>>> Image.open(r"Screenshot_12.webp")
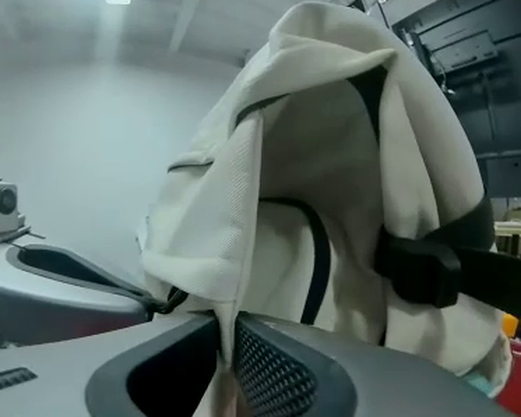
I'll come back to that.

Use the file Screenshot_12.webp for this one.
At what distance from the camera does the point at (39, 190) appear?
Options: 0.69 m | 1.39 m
1.39 m
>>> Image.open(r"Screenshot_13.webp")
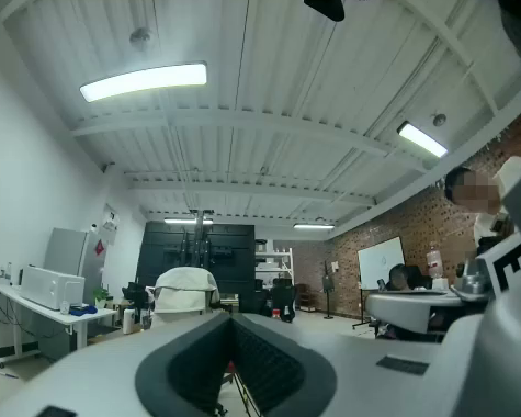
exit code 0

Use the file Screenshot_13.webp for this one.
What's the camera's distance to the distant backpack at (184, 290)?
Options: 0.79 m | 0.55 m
0.79 m
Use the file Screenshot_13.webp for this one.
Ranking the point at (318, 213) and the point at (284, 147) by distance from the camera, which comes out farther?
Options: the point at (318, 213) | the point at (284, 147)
the point at (318, 213)
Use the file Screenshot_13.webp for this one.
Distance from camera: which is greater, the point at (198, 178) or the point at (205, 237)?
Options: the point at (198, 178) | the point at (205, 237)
the point at (198, 178)
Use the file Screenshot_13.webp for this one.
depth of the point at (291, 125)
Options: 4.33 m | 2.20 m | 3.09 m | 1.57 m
2.20 m
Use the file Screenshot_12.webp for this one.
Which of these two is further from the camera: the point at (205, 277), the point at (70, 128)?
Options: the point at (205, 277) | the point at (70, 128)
the point at (70, 128)
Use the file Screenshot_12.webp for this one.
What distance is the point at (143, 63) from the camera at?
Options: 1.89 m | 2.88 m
1.89 m
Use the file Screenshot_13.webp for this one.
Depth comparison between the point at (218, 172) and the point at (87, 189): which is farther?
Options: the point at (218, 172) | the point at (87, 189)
the point at (218, 172)
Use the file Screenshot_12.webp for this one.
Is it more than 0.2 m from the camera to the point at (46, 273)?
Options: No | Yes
No
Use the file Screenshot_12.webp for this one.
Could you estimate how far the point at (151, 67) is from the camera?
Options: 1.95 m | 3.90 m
1.95 m
